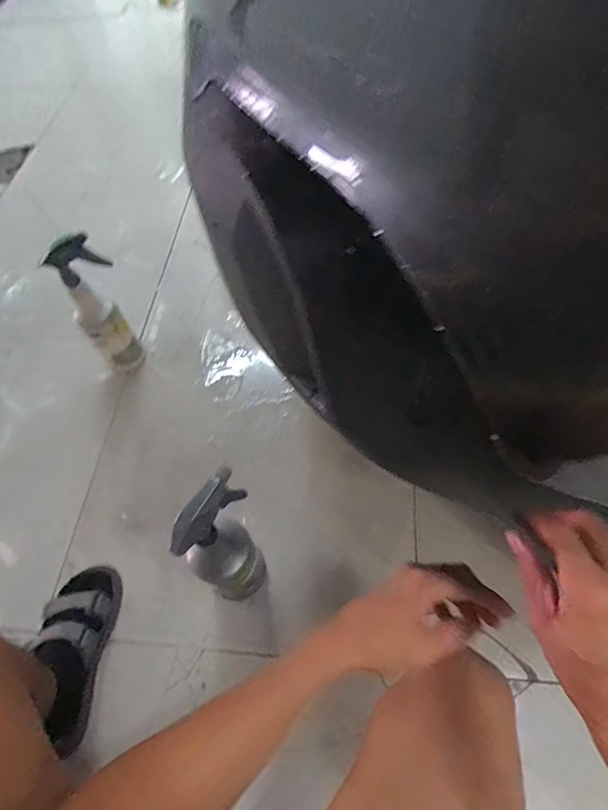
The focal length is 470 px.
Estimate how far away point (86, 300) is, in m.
0.899
